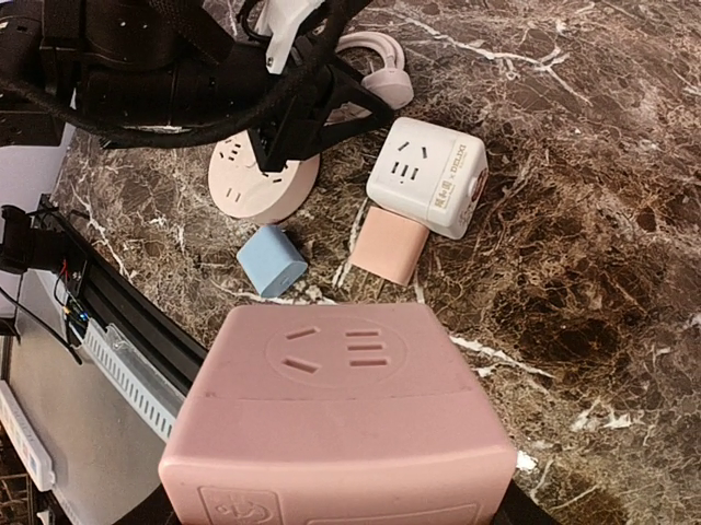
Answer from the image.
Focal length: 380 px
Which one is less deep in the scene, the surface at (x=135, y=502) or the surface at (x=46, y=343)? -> The surface at (x=135, y=502) is nearer the lens.
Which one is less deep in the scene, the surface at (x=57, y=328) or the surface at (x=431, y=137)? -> The surface at (x=431, y=137) is nearer the lens.
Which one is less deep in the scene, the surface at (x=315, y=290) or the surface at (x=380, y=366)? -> The surface at (x=380, y=366) is nearer the lens.
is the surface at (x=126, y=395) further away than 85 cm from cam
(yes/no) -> no
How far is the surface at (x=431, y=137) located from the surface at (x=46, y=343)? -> 66.0 cm
